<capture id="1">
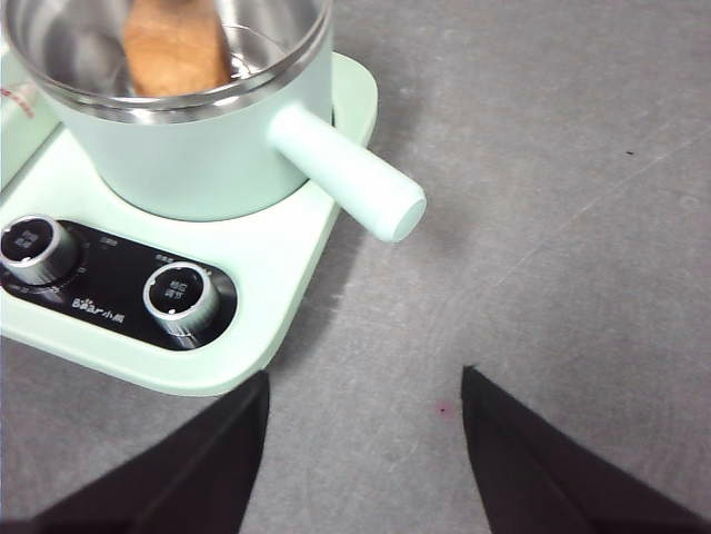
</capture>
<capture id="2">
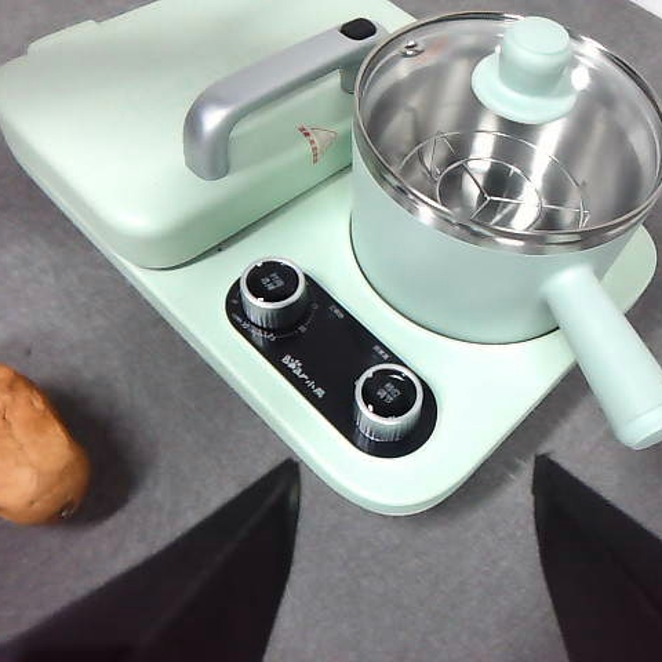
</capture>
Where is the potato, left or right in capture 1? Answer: left
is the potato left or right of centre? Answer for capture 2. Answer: left
